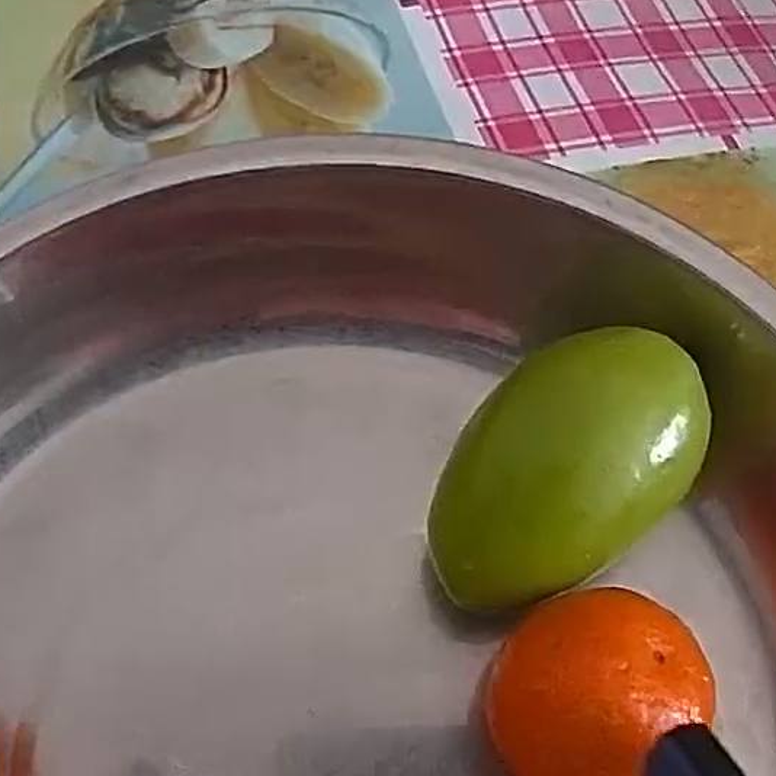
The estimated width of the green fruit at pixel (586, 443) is 35 mm.
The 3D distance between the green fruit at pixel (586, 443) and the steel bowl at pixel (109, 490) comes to 92 mm.
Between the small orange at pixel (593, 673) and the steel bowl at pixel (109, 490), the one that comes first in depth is the small orange.
